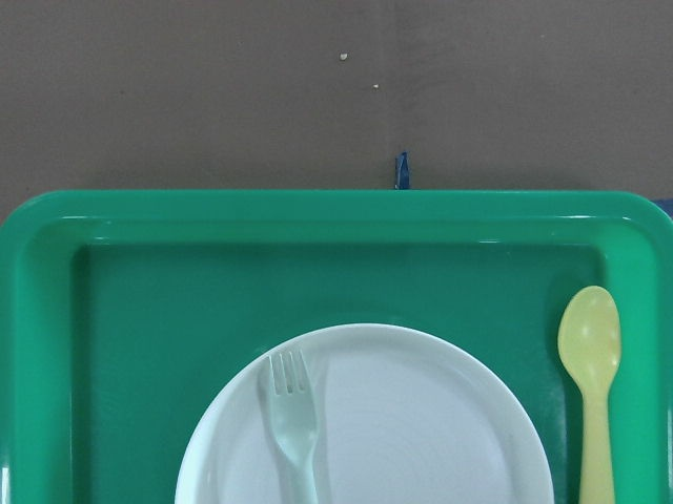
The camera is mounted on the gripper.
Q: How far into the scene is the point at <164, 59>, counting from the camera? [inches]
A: Looks like 10.1 inches.
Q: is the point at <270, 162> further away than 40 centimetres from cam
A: no
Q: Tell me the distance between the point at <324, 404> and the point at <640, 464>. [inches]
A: Straight line: 6.3 inches.
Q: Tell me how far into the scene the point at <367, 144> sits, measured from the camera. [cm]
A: 26.1 centimetres, roughly.
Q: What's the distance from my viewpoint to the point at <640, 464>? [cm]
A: It's 23.9 centimetres away.
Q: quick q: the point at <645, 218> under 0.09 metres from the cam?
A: no
